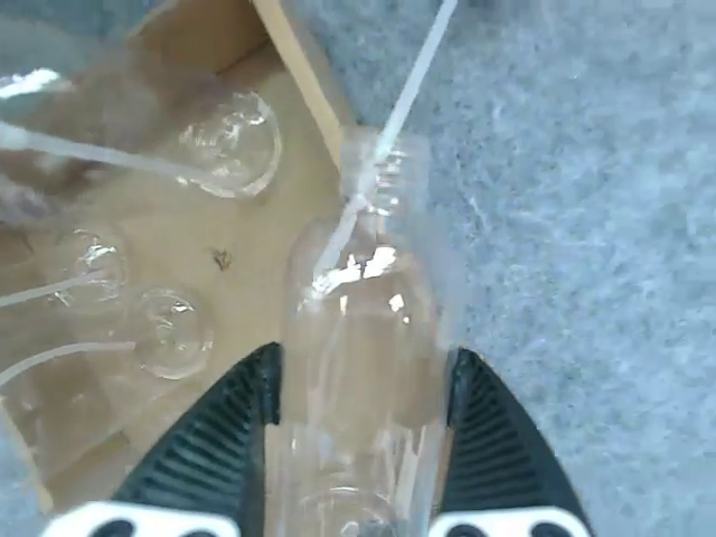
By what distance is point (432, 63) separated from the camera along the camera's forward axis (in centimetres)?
16.2

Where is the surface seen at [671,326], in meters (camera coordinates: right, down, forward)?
(0.093, 0.018, 0.158)

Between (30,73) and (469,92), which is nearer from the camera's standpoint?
(30,73)

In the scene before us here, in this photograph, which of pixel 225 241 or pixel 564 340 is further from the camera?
pixel 225 241

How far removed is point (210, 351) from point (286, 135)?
88 millimetres

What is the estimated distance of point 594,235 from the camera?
15.9 cm

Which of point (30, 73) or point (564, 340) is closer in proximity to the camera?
point (30, 73)

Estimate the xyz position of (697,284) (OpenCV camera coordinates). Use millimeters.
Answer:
(99, 5, 154)

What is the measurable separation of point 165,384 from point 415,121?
0.141 metres

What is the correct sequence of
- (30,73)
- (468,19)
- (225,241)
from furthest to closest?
(225,241), (468,19), (30,73)

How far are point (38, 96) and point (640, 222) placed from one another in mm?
157

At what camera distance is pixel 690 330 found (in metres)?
0.156

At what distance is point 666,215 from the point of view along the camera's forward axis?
6.03 inches

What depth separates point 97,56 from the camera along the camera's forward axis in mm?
100

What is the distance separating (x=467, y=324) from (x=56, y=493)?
0.154m

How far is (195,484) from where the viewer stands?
8.2 cm

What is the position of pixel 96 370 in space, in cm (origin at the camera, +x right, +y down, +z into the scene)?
(-11.4, 4.2, 21.0)

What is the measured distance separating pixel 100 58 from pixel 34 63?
0.042 feet

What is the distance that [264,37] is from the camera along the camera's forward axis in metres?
0.166

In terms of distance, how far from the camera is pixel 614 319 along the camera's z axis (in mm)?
161

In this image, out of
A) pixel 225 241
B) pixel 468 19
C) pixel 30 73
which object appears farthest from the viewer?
pixel 225 241

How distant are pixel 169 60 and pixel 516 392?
0.505 ft

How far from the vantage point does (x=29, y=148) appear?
9.3cm
